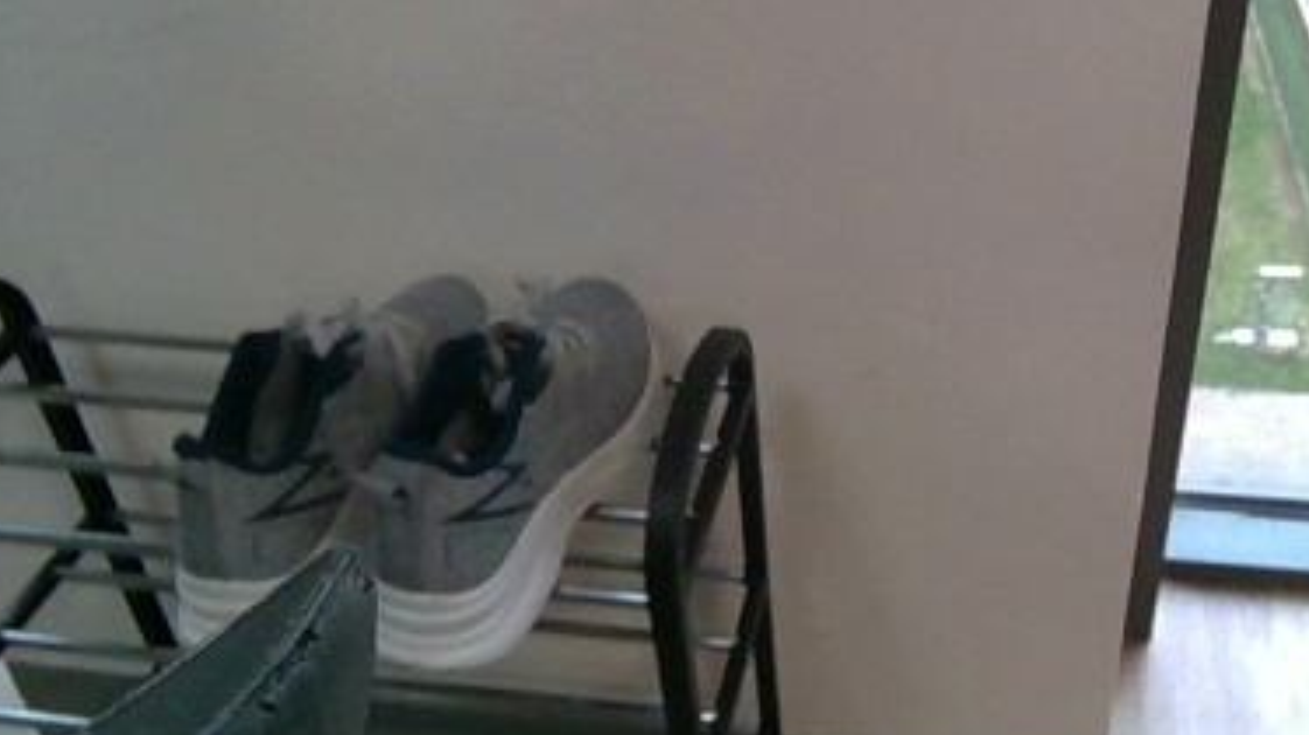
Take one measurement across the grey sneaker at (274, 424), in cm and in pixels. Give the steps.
True size ≈ 7.2 cm
Endpoints: (222, 386), (349, 478)
Size in pixels = √((349 − 222)² + (478 − 386)²) = 157 px
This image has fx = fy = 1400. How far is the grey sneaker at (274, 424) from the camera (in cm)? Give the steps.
Distance = focal length × true size / size in pixels = 1400 × 7.2 / 157 = 64.2 cm
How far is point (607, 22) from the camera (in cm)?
65.5
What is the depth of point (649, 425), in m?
0.763
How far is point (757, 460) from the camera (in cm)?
76.7
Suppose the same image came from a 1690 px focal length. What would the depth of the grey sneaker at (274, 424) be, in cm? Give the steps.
Distance = focal length × true size / size in pixels = 1690 × 7.2 / 157 = 77.5 cm
